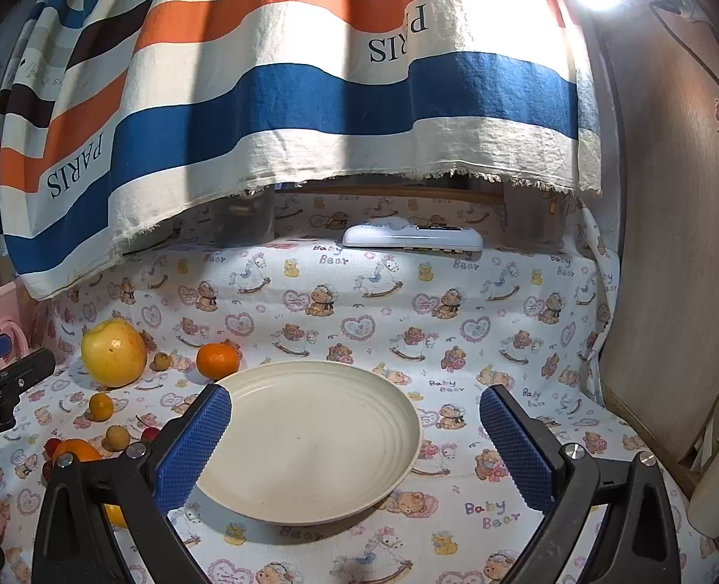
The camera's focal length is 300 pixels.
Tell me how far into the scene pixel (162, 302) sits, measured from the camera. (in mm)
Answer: About 308 mm
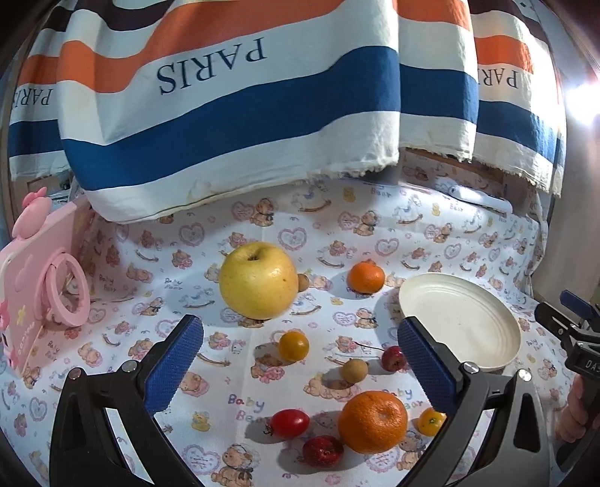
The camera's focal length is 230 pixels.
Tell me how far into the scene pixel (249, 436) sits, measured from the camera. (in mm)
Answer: About 125 mm
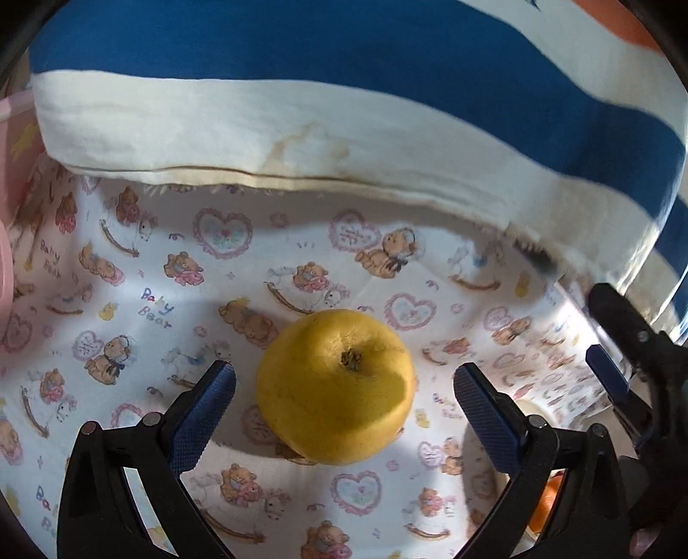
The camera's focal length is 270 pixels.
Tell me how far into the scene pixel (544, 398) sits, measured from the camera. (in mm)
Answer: About 293 mm
